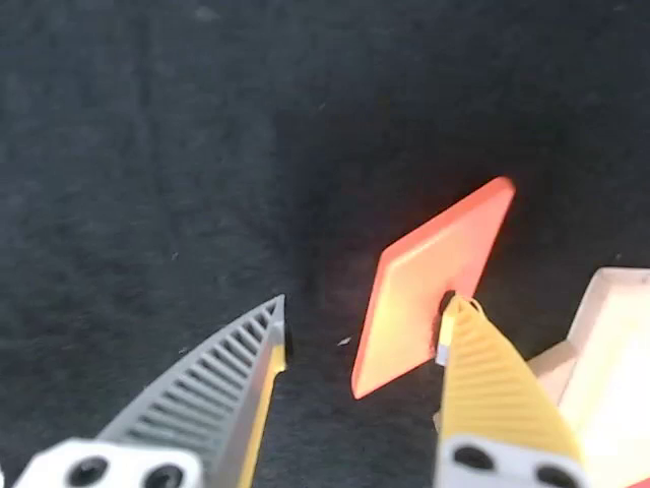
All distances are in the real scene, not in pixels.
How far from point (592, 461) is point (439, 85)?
0.133 meters

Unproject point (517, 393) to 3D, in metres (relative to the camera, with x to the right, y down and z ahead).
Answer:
(0.040, 0.030, 0.090)

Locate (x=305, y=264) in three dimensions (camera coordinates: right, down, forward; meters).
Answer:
(-0.002, 0.007, 0.119)

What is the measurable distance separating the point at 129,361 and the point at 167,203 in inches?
2.14

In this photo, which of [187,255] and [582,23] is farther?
[187,255]

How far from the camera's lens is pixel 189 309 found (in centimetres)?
12.6

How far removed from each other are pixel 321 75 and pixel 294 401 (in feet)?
0.320

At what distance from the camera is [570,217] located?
0.369ft

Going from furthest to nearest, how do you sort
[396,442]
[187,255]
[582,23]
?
[396,442]
[187,255]
[582,23]

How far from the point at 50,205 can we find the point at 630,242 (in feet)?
0.468

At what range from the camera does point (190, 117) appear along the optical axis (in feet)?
0.328

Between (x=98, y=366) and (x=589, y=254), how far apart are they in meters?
0.139

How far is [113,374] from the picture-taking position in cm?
13.9

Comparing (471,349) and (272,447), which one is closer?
(471,349)

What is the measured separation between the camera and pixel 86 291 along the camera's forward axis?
12.3cm

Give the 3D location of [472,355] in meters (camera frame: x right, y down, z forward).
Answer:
(0.035, 0.026, 0.101)

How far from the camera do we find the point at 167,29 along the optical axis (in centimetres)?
9.1

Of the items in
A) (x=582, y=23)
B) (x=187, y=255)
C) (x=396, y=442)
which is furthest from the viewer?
(x=396, y=442)

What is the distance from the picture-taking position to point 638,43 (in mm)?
92

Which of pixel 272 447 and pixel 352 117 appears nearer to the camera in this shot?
pixel 352 117

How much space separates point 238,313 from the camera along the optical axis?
0.127 metres

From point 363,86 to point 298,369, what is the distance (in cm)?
8.3

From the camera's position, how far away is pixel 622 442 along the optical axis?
148 millimetres
